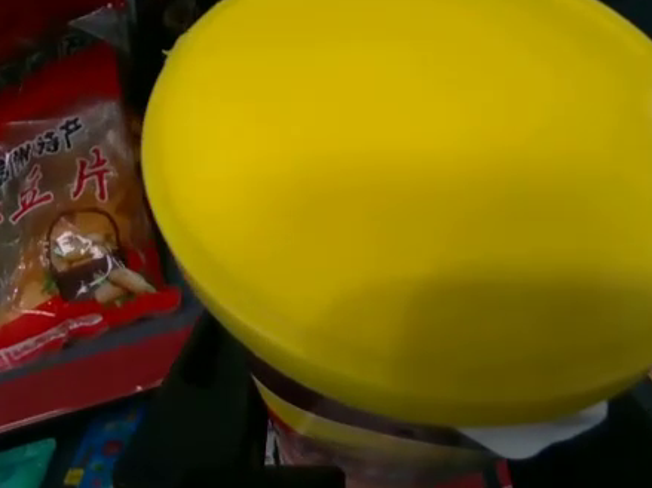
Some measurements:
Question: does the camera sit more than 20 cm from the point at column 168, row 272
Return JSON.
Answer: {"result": true}

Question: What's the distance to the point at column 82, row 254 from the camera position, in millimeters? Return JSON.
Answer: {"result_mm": 393}

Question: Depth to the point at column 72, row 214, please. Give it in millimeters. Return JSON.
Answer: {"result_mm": 409}

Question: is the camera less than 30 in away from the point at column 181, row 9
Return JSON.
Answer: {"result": true}

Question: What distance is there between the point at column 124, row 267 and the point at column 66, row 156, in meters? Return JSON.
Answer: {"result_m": 0.134}

